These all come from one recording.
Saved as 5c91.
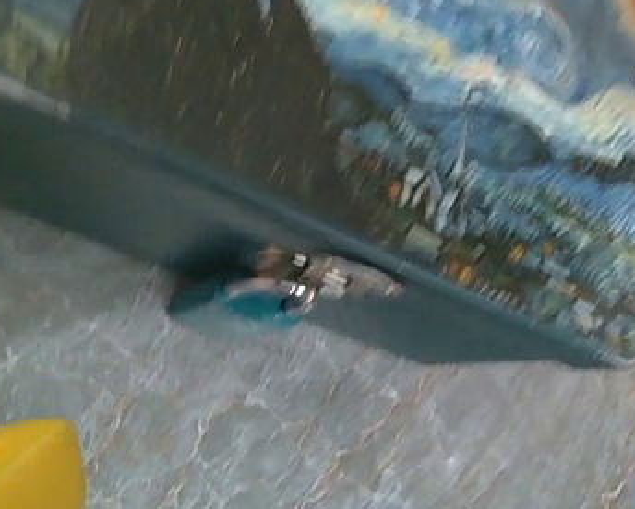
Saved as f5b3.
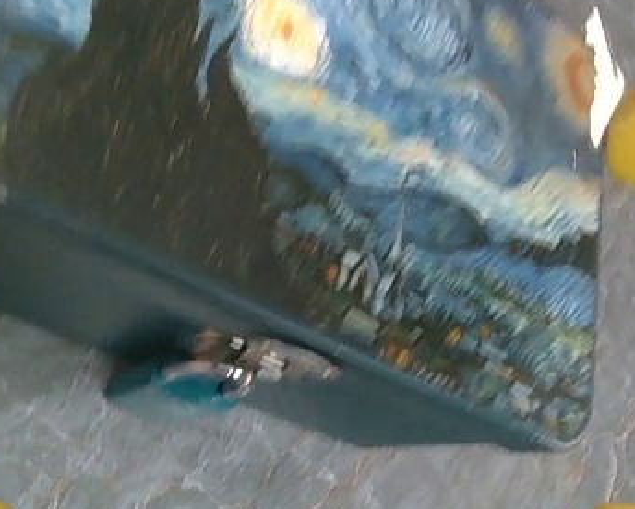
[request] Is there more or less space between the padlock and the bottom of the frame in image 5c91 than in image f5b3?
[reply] More.
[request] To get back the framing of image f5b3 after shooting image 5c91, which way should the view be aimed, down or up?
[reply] Up.
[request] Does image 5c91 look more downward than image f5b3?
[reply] Yes.
